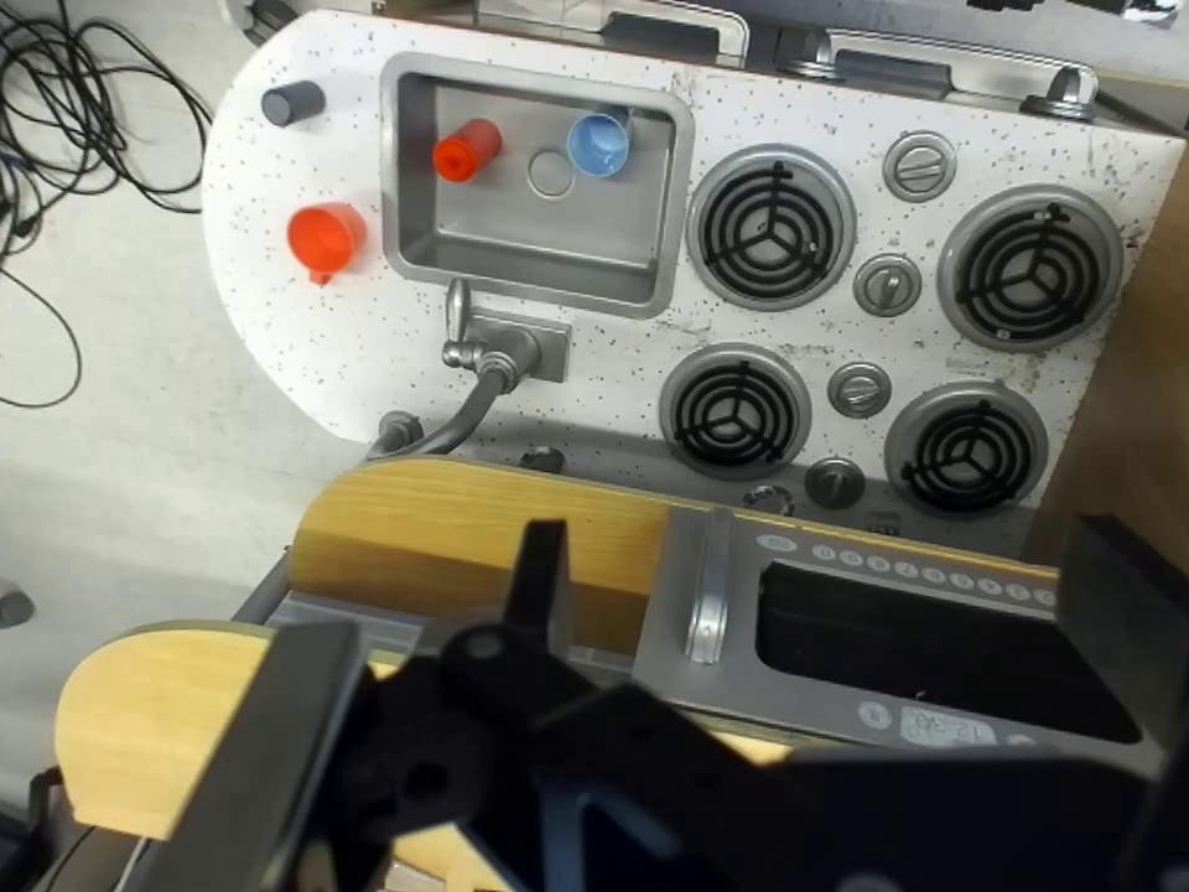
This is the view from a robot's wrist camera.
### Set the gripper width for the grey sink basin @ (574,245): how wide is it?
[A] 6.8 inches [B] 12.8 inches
[A]

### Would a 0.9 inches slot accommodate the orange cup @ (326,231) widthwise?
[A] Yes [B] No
[B]

